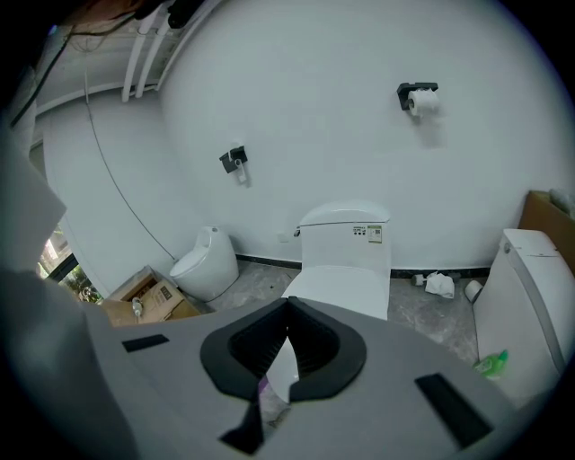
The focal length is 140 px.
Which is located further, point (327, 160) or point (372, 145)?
point (327, 160)

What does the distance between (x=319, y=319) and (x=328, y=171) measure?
0.74m

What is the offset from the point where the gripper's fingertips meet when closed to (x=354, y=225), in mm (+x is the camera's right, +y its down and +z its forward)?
(257, -77, 372)

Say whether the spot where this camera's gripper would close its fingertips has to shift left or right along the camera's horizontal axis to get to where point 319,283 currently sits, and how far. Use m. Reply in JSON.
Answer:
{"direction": "right", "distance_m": 0.121}

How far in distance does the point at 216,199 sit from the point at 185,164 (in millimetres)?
633

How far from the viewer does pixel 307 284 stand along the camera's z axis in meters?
0.48

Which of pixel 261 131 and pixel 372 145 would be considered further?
pixel 261 131

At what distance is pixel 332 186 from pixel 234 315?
76.2 cm

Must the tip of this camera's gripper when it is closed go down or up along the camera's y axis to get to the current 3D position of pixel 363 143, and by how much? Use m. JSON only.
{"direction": "up", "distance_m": 0.471}

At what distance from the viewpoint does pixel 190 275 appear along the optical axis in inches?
36.37

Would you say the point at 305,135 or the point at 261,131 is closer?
the point at 305,135

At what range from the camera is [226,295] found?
114.0cm

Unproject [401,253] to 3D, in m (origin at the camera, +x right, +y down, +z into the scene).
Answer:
(0.708, 0.140, 0.698)

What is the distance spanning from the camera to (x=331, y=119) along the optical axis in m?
0.53

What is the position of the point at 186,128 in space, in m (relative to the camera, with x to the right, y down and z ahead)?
(-1.009, -1.021, 0.965)

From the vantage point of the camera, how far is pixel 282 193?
88.8cm

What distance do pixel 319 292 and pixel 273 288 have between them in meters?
0.75

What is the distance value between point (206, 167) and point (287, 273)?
1.26 metres

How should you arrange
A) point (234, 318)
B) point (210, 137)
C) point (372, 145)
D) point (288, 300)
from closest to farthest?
point (234, 318) < point (288, 300) < point (372, 145) < point (210, 137)

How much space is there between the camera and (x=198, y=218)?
1.56 m

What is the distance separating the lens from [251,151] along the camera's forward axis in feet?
2.71

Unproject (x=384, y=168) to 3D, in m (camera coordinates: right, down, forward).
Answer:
(0.469, -0.305, 0.539)

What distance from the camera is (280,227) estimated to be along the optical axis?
3.461 feet

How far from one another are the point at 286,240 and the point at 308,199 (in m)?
0.41

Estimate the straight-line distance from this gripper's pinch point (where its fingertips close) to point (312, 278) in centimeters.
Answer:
42.4

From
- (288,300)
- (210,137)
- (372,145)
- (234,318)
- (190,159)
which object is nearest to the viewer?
(234,318)

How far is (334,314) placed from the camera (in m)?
0.08
